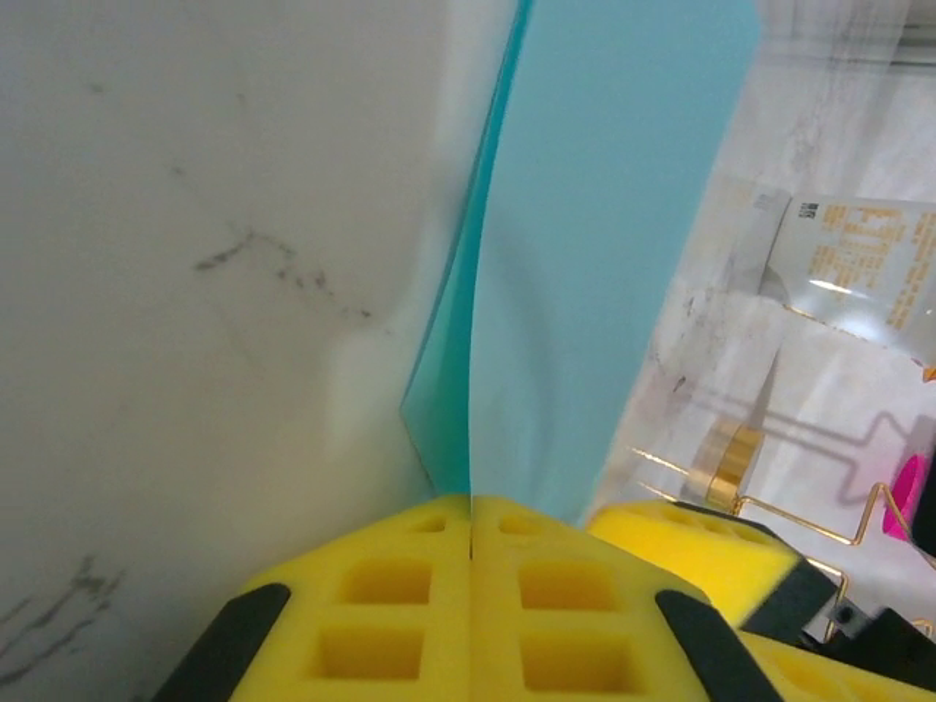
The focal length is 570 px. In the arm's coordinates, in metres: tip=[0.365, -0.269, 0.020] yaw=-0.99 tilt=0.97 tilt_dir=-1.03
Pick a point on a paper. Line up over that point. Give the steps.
Paper: at (614, 220)
Where the gripper would land: (434, 506)
Gap right in the image ≈ 0.061 m
Gap up in the image ≈ 0.034 m
Image right, in the arm's axes = (cos(yaw), sin(yaw)) = (cos(-0.99), sin(-0.99)) = (0.549, -0.836)
Image up, in the arm's axes = (-sin(yaw), cos(yaw)) = (0.836, 0.549)
Move = gap right * image right + gap up * image up = 0.061 * (0.549, -0.836) + 0.034 * (0.836, 0.549) = (0.062, -0.032) m
Target = tip + move = (0.365, -0.269) + (0.062, -0.032) = (0.427, -0.301) m
Length of the move = sqrt(0.062^2 + (-0.032)^2) = 0.070 m
Lined up already (within 0.02 m)? 0.070 >= 0.02, so no
